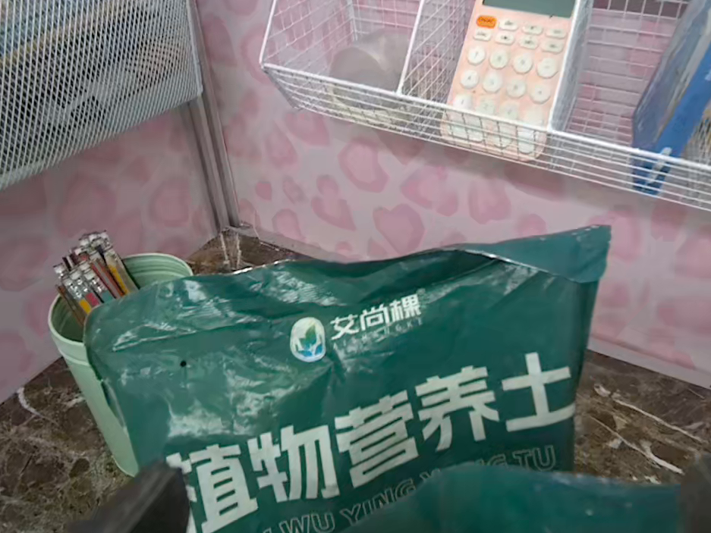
Query: What's the camera depth reading for the spot at (571, 158)?
Result: 34.8 centimetres
Query: Depth reading at the spot at (300, 467)?
Result: 23.0 centimetres
Query: Is the spot at (542, 6) further back in the scene than the spot at (177, 305)?
Result: yes
Query: Estimate depth: the spot at (180, 191).
Result: 76.0 centimetres
Query: Hey, which is nearer the camera, the spot at (445, 192) or the spot at (549, 46)?
Result: the spot at (549, 46)
Query: Using depth, how far is the spot at (177, 305) from the spot at (549, 46)?
Result: 31.6 centimetres
